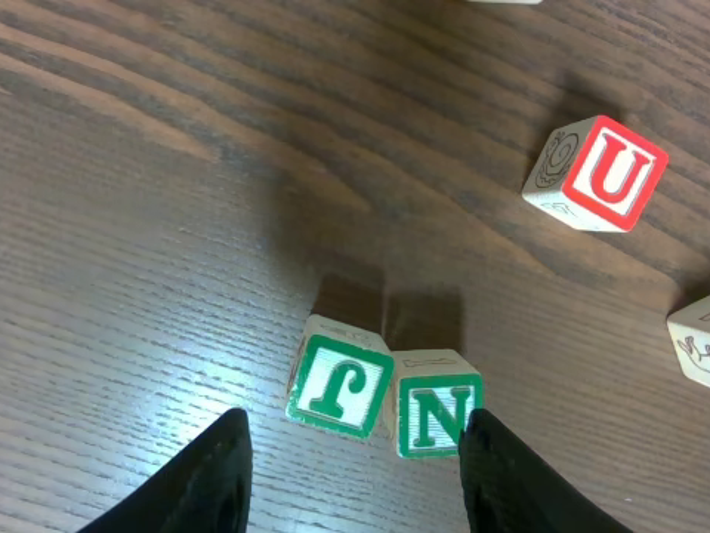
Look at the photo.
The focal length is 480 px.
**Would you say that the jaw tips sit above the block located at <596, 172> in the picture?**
No

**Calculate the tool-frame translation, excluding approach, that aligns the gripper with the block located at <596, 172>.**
Right by 0.083 m; up by 0.030 m

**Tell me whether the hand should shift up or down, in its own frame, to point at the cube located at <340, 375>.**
Down

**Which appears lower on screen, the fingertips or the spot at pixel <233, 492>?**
The spot at pixel <233, 492>

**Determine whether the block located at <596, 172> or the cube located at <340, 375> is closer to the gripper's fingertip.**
The cube

